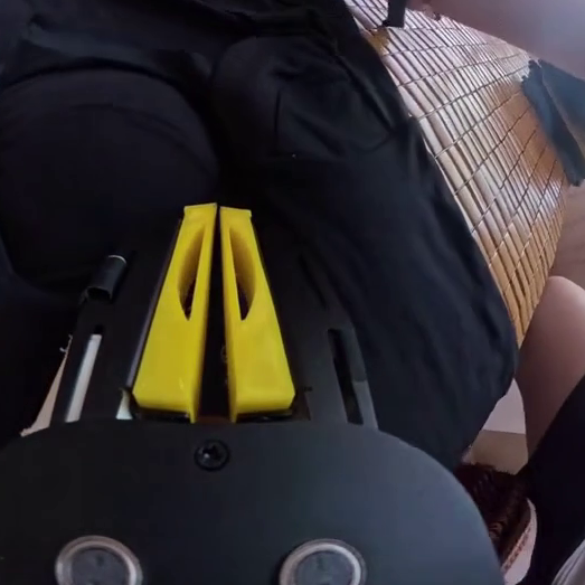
Operator: For my depth test, please say which of the point at (252, 394) and the point at (443, 194) is the farther object.
Robot: the point at (443, 194)
Operator: Please compare the point at (267, 330) and the point at (386, 424) and say which is nearer to the camera.
Robot: the point at (267, 330)
Operator: What is the depth value of the point at (126, 26)? Roughly is fine.
Robot: around 13 cm
Operator: Can you estimate how far the point at (493, 74) is from the point at (443, 194)? Roughly is fine.
Robot: around 42 cm
